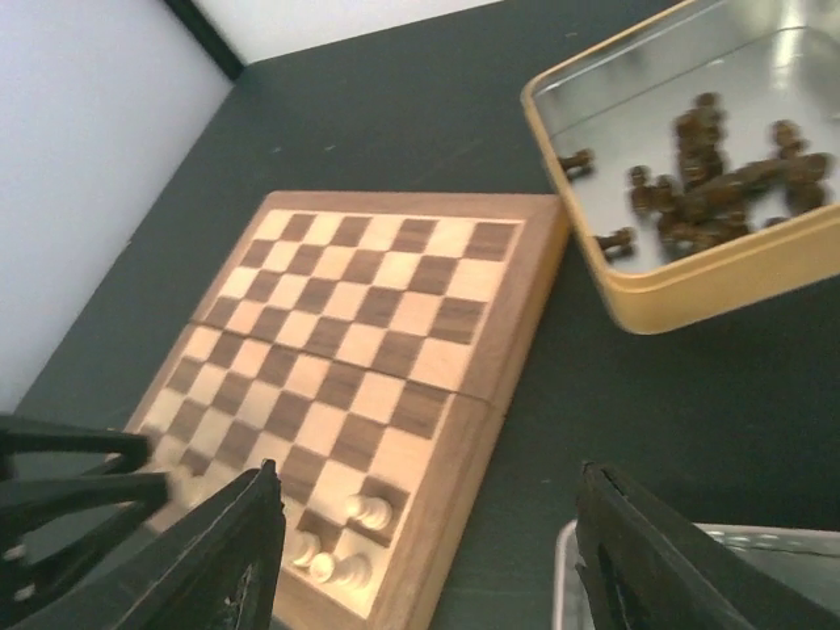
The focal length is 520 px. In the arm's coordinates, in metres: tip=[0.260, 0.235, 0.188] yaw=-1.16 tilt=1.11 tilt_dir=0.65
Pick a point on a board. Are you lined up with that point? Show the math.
Board: at (351, 351)
Going straight down, the gripper lands at: (577, 584)
Gap right in the picture ≈ -0.126 m
Gap up in the picture ≈ 0.146 m
Picture right, in the arm's axes = (cos(yaw), sin(yaw)) = (cos(-1.16), sin(-1.16)) = (0.399, -0.917)
Picture up, in the arm's axes = (-sin(yaw), cos(yaw)) = (0.917, 0.399)
Move = gap right × picture right + gap up × picture up = -0.126 × (0.399, -0.917) + 0.146 × (0.917, 0.399) = (0.084, 0.174) m
New position = tip + move = (0.260, 0.235) + (0.084, 0.174) = (0.344, 0.409) m
Distance to move = √(0.084² + 0.174²) = 0.193 m
Lined up (within 0.02 m)? 0.193 ≥ 0.02, so no
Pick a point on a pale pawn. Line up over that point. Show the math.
Pale pawn: at (372, 511)
Going straight down, the gripper lands at: (577, 584)
Gap right in the picture ≈ -0.099 m
Gap up in the picture ≈ 0.040 m
Picture right, in the arm's axes = (cos(yaw), sin(yaw)) = (cos(-1.16), sin(-1.16)) = (0.399, -0.917)
Picture up, in the arm's axes = (-sin(yaw), cos(yaw)) = (0.917, 0.399)
Move = gap right × picture right + gap up × picture up = -0.099 × (0.399, -0.917) + 0.040 × (0.917, 0.399) = (-0.003, 0.107) m
New position = tip + move = (0.260, 0.235) + (-0.003, 0.107) = (0.257, 0.342) m
Distance to move = √((-0.003)² + 0.107²) = 0.107 m
Lined up already (within 0.02 m)? 0.107 ≥ 0.02, so no
